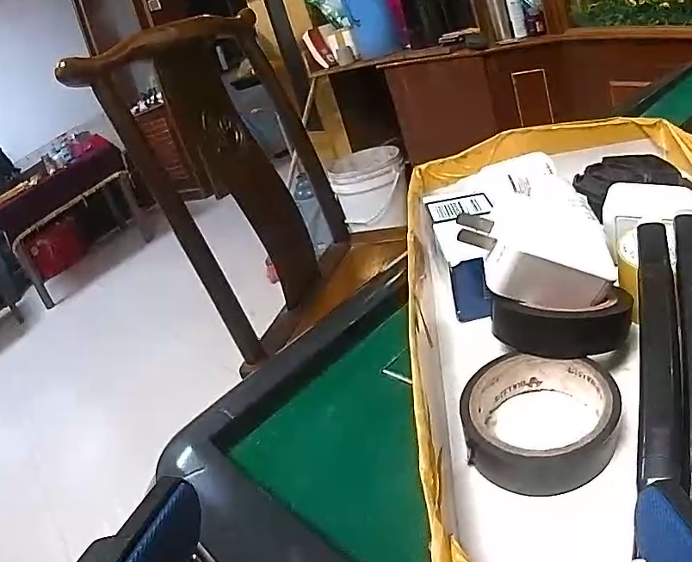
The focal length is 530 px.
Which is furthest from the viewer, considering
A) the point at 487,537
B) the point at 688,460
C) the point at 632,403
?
the point at 632,403

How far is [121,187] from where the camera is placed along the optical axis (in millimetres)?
3626

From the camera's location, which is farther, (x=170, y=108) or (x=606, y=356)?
(x=170, y=108)

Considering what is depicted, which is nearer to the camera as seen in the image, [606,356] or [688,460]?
[688,460]

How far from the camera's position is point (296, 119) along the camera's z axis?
954 mm

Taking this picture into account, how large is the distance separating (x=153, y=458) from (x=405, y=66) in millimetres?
1477

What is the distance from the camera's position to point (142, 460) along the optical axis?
150.0cm

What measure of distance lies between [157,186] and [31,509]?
1445 millimetres

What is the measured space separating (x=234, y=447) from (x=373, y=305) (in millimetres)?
107

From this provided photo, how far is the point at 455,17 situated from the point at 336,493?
1767 millimetres

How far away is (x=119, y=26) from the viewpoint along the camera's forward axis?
4.047 meters

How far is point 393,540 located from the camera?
0.167 meters

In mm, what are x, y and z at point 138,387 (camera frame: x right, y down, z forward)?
(-802, 388, 1881)

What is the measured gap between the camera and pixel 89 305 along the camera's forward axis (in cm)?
286.7

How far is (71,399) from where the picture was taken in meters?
1.991

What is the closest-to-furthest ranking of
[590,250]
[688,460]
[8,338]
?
[688,460]
[590,250]
[8,338]

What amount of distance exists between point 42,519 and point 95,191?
2.798m

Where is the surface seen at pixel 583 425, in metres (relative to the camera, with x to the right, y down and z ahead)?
(0.084, 0.051, 0.170)

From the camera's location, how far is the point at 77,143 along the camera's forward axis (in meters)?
3.668

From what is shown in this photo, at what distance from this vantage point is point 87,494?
143.5cm

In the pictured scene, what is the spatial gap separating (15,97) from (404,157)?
12.886 feet

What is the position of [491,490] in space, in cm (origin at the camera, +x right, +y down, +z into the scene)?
(4.8, 7.1, 16.4)

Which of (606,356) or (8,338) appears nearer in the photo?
(606,356)
